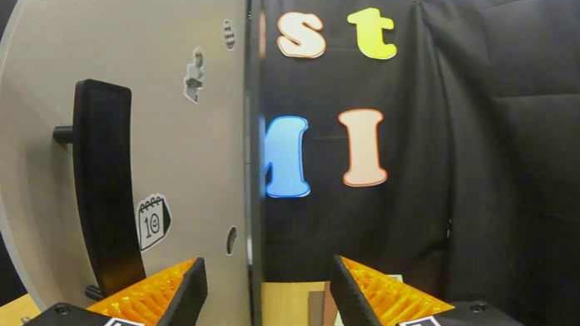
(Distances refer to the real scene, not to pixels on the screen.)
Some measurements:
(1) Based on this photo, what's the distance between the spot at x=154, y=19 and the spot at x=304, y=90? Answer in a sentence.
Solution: Measured in 3D, the distance from the spot at x=154, y=19 to the spot at x=304, y=90 is 72.9 cm.
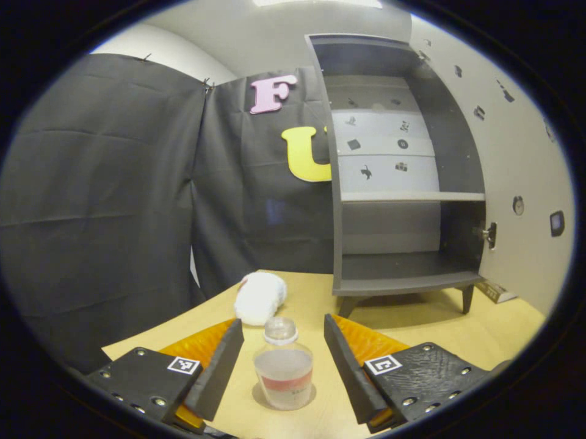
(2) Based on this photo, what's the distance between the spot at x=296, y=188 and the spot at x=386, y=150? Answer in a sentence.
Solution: Measured in 3D, the distance from the spot at x=296, y=188 to the spot at x=386, y=150 is 43.4 cm.
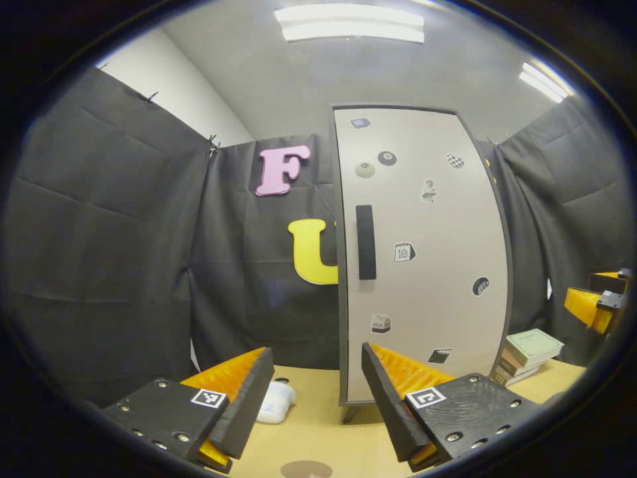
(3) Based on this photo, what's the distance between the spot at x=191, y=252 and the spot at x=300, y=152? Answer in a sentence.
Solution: Measured in 3D, the distance from the spot at x=191, y=252 to the spot at x=300, y=152 is 71.0 cm.
